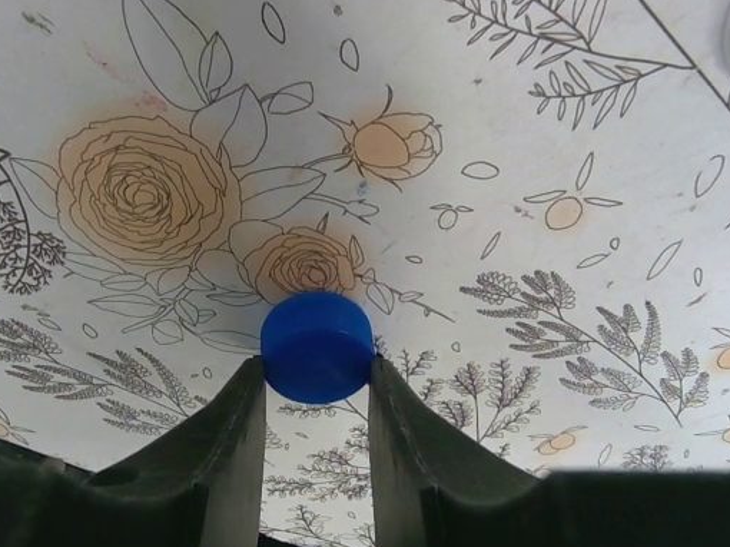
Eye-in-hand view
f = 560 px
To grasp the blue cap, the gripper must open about 2.9 centimetres.
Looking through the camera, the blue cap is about 14.1 centimetres away.
